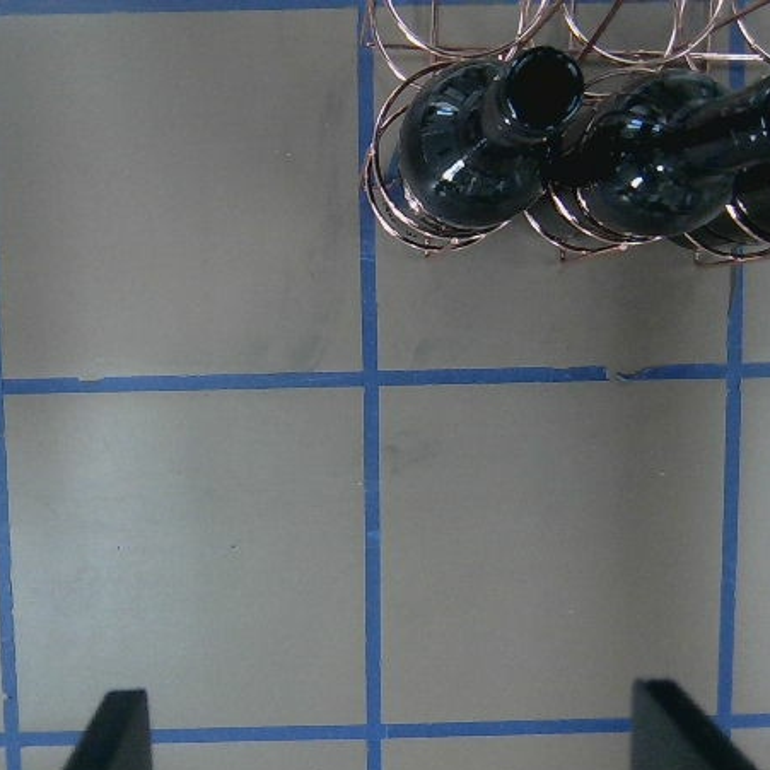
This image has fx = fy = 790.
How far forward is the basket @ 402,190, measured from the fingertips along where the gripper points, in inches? approximately 9.4 in
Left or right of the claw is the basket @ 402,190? right
